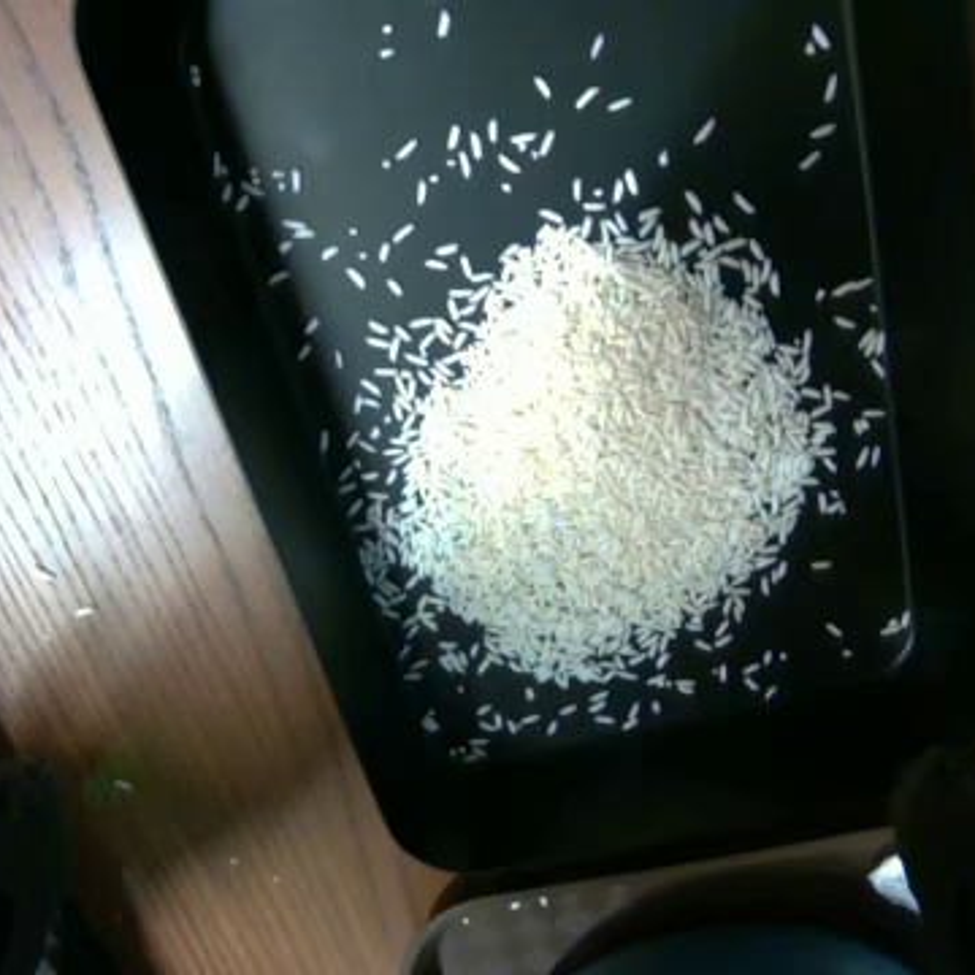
Q1. Check whether the black tray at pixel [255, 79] lies right of the TCP. (Y/N)
A1. N.

Q2. How far does the hand have to reach forward to get level with the black tray? (Unit: millimetres)
A2. 178

Q3. In this camera frame, is the black tray above or below where the gripper is pointing, i.e. should it move up or down?
A3. up

